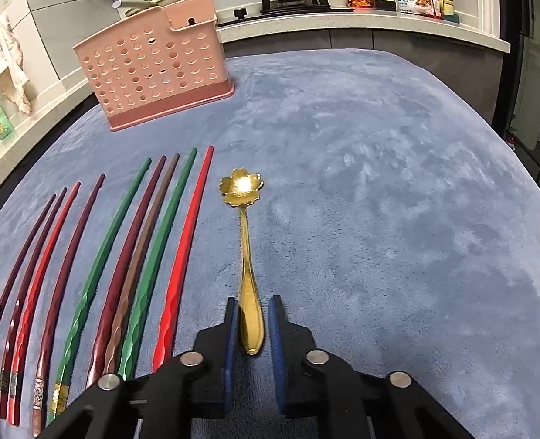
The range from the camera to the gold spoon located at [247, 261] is 14.2 cm.
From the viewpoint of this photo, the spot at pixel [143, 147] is 26.2 cm away.
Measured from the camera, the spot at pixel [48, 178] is 28.2 cm away.
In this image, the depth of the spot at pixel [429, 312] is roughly 10.6 cm.
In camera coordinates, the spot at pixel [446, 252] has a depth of 12.6 cm.
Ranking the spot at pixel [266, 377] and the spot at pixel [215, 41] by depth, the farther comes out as the spot at pixel [215, 41].
